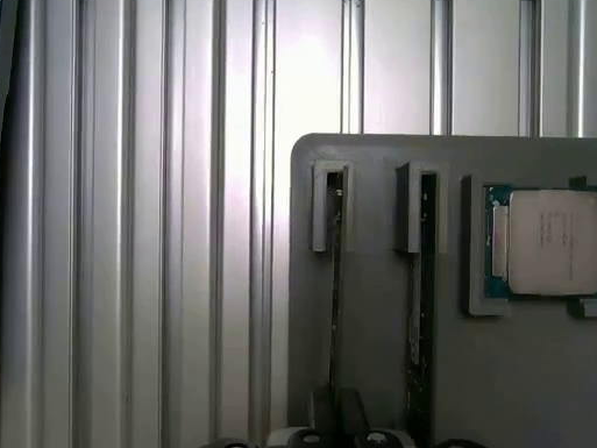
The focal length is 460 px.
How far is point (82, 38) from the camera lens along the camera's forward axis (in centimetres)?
20.7

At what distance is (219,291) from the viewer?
0.674 feet

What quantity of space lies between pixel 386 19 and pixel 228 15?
0.071 meters

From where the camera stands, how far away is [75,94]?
20.5 centimetres

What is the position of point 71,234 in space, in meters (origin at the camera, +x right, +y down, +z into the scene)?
(-0.102, 0.005, 0.204)

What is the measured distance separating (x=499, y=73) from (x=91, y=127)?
7.29 inches

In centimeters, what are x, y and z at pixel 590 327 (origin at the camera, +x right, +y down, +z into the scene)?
(12.6, 4.5, 19.5)

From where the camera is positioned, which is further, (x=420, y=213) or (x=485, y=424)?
(x=485, y=424)

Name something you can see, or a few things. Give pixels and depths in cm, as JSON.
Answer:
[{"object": "processor chip", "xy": [554, 243], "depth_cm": 18.2}, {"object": "ram", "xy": [335, 284], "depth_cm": 19.5}, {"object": "grey holder", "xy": [532, 411], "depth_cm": 19.5}]

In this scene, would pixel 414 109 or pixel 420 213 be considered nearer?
pixel 420 213

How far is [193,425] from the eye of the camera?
20.3 centimetres

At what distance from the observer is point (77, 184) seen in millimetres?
205

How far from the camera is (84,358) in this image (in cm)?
20.5

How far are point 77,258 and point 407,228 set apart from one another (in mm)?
146

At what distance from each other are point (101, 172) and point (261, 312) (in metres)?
0.095

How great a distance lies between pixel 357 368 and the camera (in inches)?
7.68

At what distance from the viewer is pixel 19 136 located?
8.00 inches
